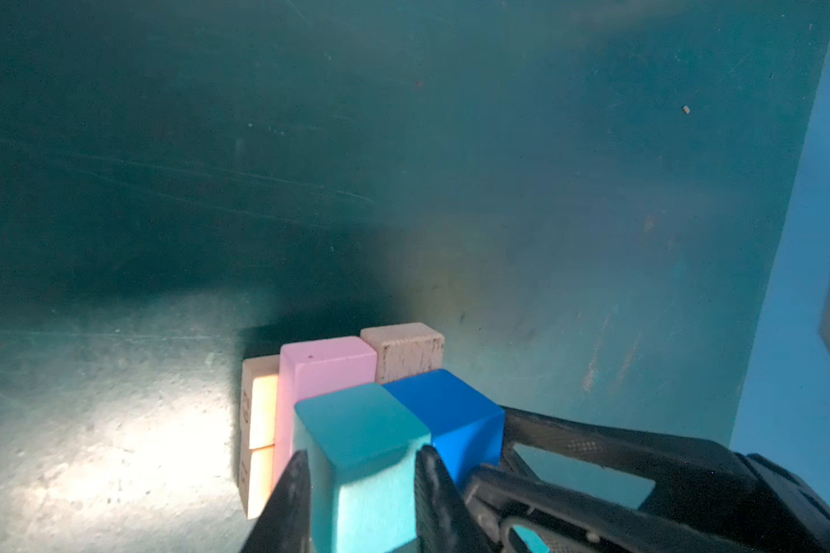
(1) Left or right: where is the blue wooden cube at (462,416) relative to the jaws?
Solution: Right
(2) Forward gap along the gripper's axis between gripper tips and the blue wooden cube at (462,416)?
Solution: 2.4 centimeters
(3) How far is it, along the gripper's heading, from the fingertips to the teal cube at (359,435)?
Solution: 0.9 centimeters
